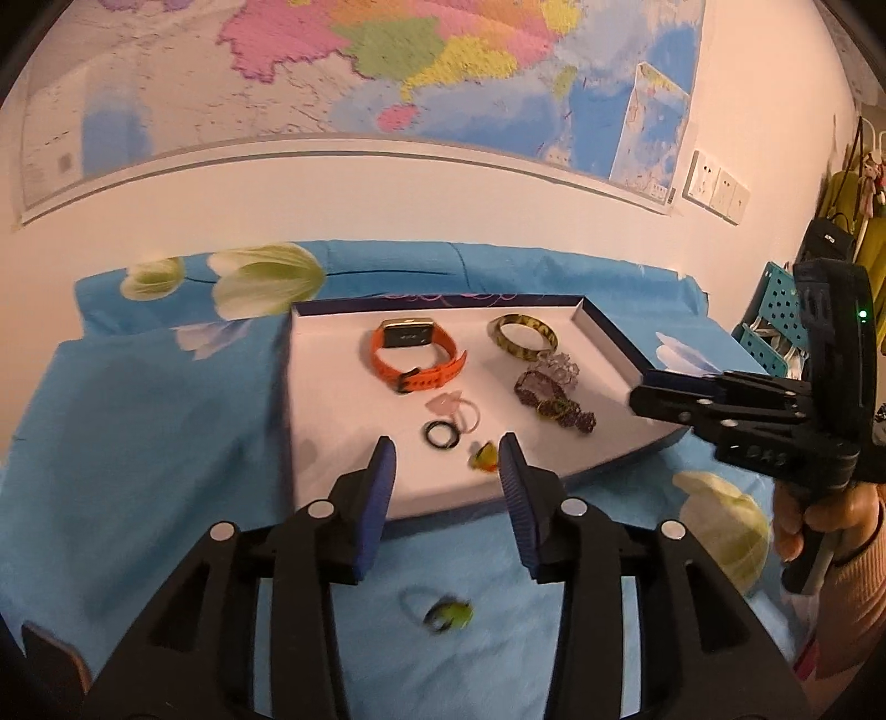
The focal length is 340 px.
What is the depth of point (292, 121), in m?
0.234
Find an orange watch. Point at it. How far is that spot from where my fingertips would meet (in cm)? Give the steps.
Where the fingertips would meet: pixel (445, 445), depth ≈ 13.1 cm
Orange watch: pixel (404, 331), depth ≈ 26.7 cm
Forward = object depth - fingertip depth = 26.7 - 13.1 = 13.6 cm
Right of the fingertips ≈ -3.2 cm
Down from the fingertips ≈ -5.5 cm
Straight-line distance = √(forward² + right² + down²) = √(13.6² + (-3.2)² + (-5.5)²) = 15.0 cm
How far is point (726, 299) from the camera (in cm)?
64.6
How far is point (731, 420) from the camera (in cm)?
11.9
